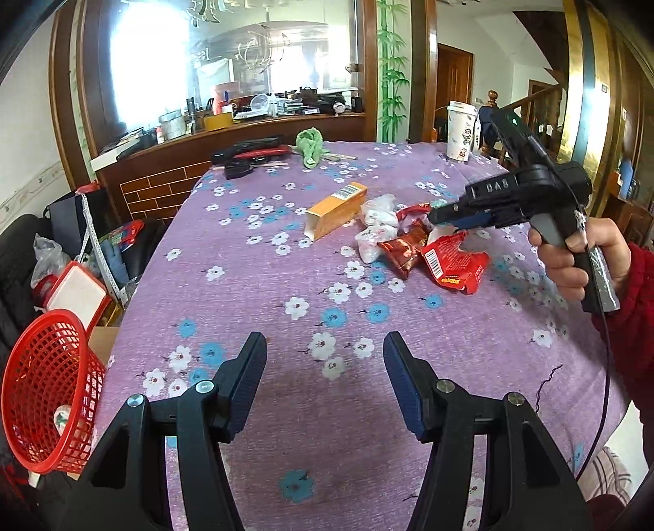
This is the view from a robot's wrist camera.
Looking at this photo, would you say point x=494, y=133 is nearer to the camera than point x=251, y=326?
no
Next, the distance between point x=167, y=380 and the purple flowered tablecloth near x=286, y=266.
17.5 cm
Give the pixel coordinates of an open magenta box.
not in frame
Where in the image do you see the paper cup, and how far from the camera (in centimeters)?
x=460, y=131, 55.5 cm
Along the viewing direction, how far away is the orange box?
30.1 cm
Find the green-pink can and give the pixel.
not in frame
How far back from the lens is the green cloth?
56.5 cm
